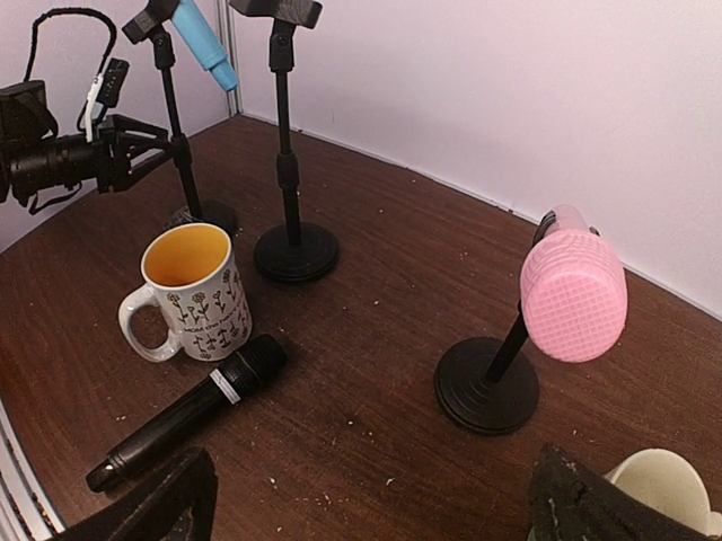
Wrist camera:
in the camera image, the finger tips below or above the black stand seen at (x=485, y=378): Below
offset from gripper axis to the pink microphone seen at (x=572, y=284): 0.06 m right, 0.04 m up
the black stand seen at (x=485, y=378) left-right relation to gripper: Right
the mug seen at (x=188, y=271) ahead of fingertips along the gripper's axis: 0.27 m
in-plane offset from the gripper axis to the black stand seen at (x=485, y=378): 0.11 m right, 0.15 m down
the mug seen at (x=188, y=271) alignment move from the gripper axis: 0.19 m left, 0.06 m down
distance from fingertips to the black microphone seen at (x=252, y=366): 0.26 m
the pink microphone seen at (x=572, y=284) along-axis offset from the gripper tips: 0.04 m
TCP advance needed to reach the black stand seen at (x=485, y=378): 0.22 m
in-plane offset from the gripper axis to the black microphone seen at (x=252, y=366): 0.11 m left, 0.13 m down
